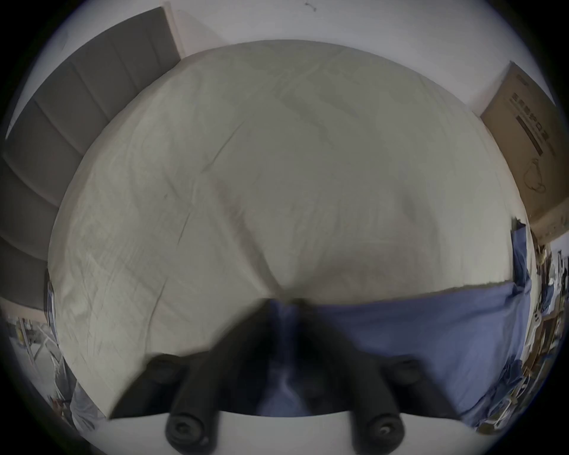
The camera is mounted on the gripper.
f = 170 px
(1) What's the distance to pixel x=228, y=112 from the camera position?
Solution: About 17.3 cm.
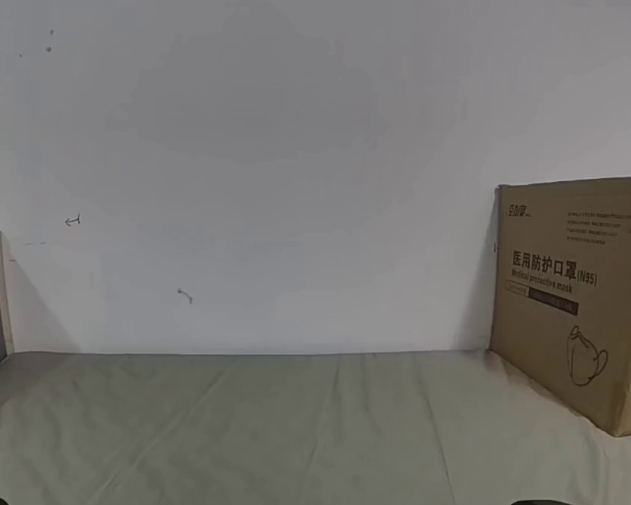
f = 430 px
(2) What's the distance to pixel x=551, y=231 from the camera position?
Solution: About 95.7 cm.
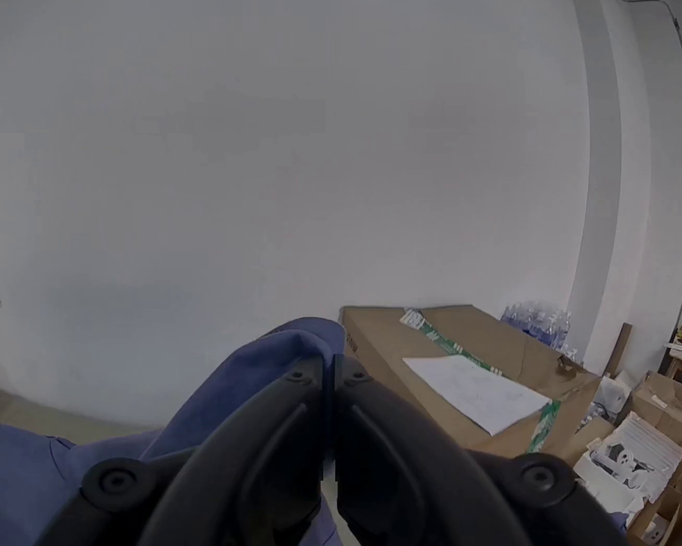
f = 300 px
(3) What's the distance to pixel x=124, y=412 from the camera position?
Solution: About 83.4 cm.
